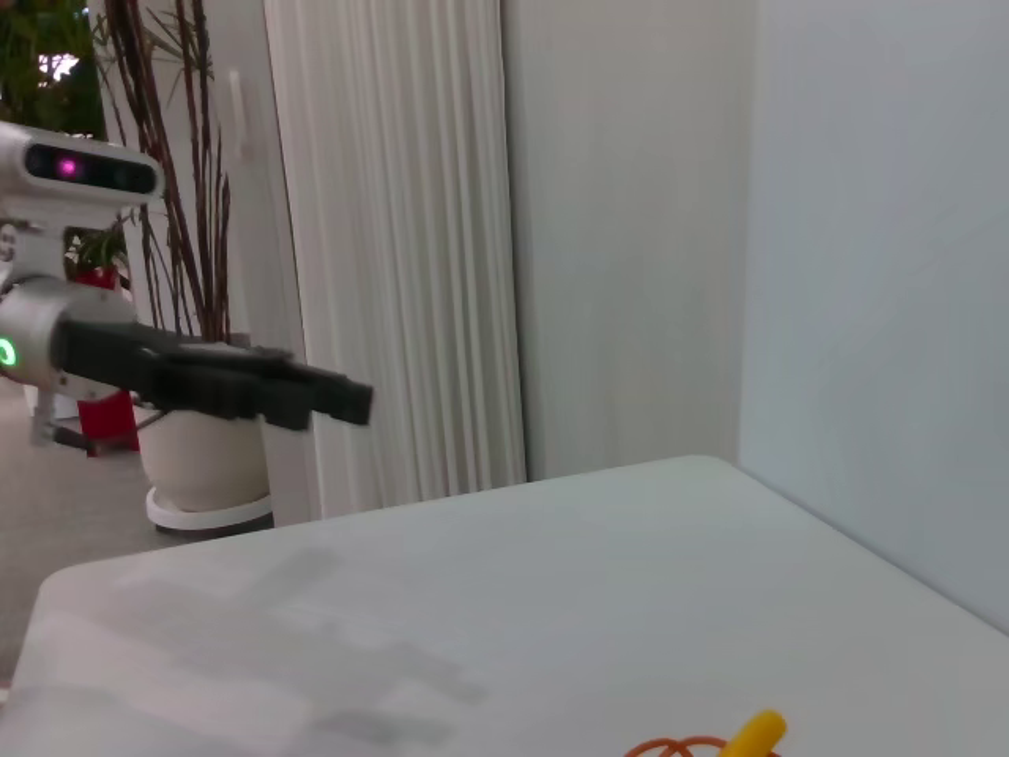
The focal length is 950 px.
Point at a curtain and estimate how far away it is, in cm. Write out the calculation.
Position in the image: (396, 237)
Opposite edges: (297, 258), (510, 235)
Span in the image = √((510 - 297)² + (258 - 235)²) = 214 px
Real span ≈ 39.6 cm
Distance from the camera = focal length · real span / span in the image = 950 · 39.6 / 214 = 175.8 cm
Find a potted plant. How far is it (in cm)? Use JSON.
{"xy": [191, 458], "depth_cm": 232.2}
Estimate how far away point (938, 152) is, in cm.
62.9
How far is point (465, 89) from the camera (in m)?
1.67
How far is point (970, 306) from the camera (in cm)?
61.5
